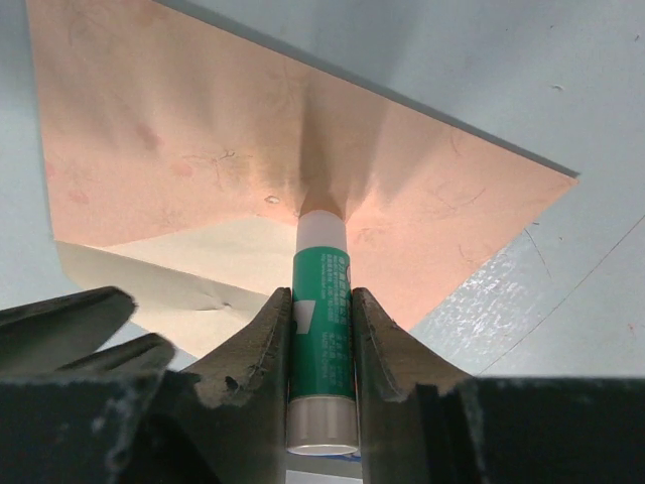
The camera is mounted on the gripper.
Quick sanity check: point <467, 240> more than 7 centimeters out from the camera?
yes
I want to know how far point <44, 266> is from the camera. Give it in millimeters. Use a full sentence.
The distance from the camera to point <44, 266> is 196 millimeters.
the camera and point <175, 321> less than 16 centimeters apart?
no
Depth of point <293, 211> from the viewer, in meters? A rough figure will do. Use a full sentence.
The camera sees point <293, 211> at a depth of 0.15 meters.
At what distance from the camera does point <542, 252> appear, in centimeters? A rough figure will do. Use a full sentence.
The estimated depth of point <542, 252> from the camera is 16 centimeters.
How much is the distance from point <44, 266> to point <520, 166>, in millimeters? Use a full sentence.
The real-world distance between point <44, 266> and point <520, 166> is approximately 201 millimeters.
